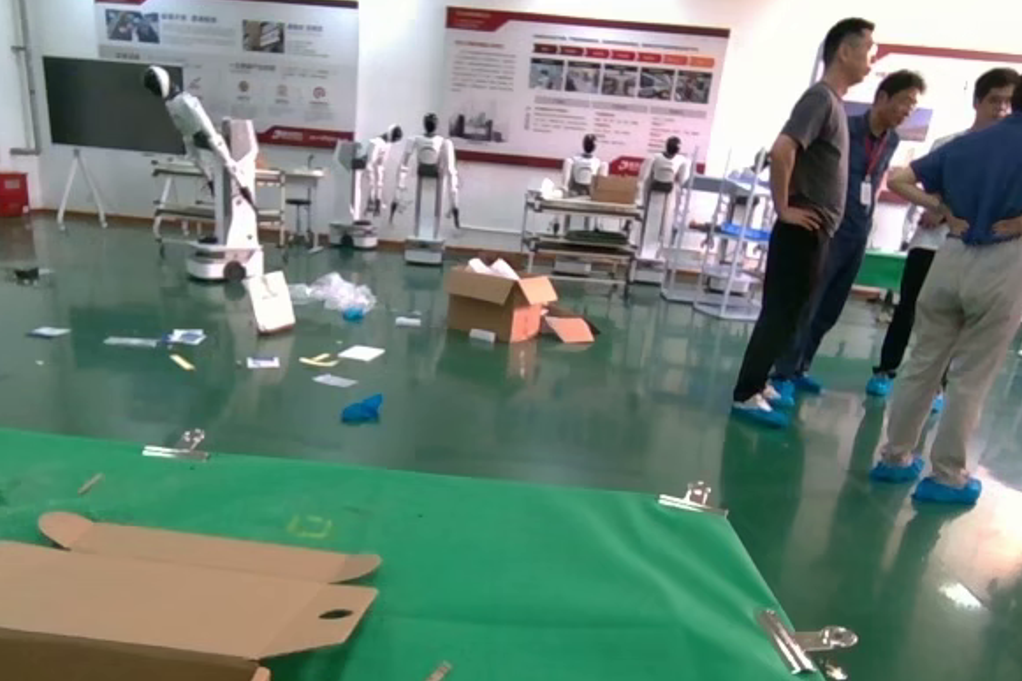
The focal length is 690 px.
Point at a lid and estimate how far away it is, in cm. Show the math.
Position in the image: (74, 532)
Opposite edges: (40, 527), (369, 573)
Size in the image = sqrt((369 - 40)^2 + (573 - 527)^2) = 332 px
Actual size ≈ 29.7 cm
Distance = focal length * actual size / size in the image = 690 * 29.7 / 332 = 61.7 cm
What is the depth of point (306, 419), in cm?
296.1
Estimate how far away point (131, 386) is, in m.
3.09
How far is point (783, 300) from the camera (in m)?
3.06
